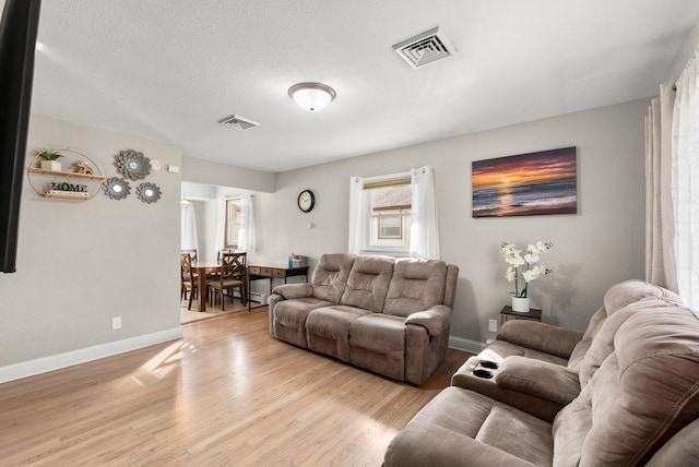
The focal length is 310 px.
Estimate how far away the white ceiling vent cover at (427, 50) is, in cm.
193.8
